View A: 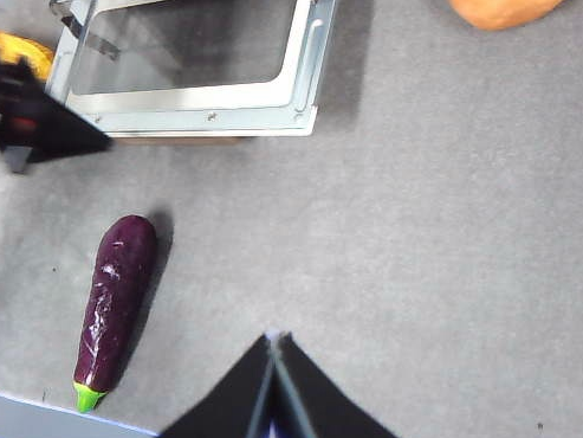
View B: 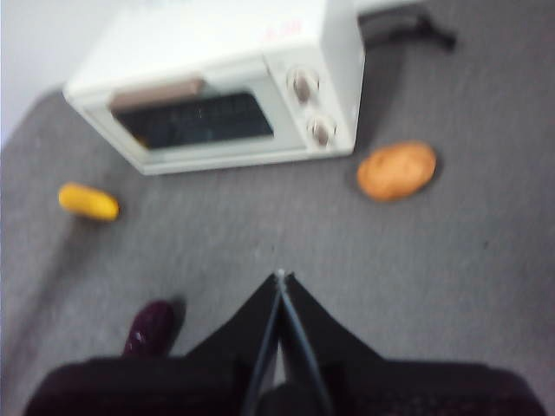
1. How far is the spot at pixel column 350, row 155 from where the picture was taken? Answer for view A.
408 mm
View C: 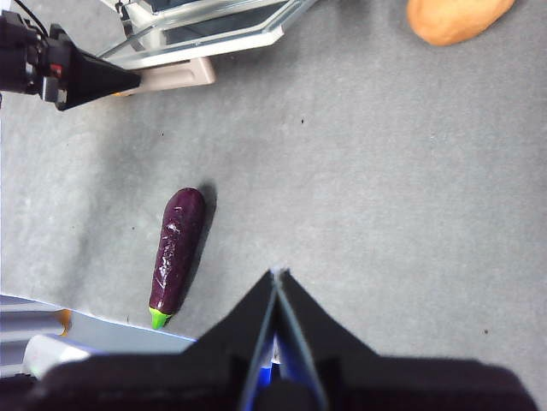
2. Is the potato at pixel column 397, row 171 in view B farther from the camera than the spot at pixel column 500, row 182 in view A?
yes
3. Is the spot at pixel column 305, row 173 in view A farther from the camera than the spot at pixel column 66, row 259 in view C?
no
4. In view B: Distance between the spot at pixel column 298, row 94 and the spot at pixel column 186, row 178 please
282 mm
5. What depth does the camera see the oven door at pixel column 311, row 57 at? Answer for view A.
386 mm
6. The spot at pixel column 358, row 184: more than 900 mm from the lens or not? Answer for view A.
no
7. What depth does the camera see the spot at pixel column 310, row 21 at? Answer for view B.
405 mm
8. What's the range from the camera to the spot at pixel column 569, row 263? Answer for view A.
327 mm
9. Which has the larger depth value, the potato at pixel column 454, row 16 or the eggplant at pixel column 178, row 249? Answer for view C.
the eggplant
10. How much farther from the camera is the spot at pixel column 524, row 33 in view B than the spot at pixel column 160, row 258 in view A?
107 mm
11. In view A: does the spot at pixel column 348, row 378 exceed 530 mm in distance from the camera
no
